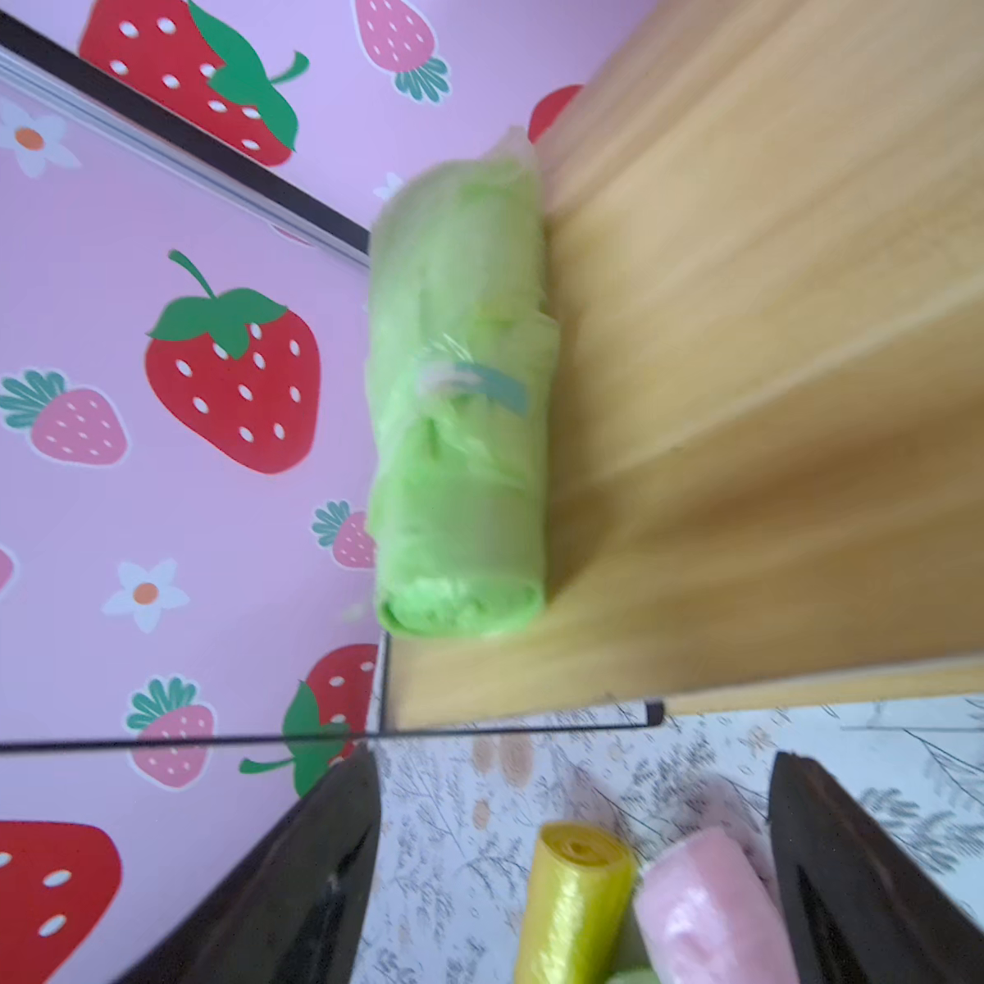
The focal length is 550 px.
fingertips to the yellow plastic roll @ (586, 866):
240 mm
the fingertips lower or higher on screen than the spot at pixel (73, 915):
higher
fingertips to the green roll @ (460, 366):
91 mm
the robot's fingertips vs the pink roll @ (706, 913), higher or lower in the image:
higher
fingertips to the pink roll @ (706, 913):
191 mm
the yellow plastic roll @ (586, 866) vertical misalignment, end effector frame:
down: 211 mm
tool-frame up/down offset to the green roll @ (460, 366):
up: 51 mm
